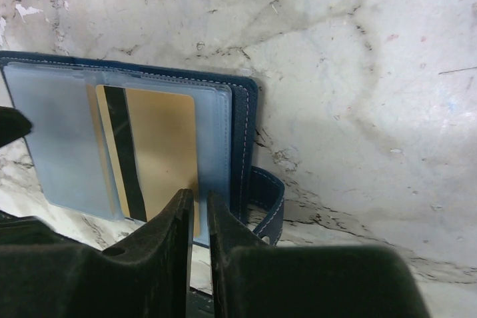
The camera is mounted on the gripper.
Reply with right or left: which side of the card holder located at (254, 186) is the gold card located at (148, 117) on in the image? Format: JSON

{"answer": "left"}

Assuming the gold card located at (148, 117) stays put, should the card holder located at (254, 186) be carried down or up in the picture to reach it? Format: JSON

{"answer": "up"}

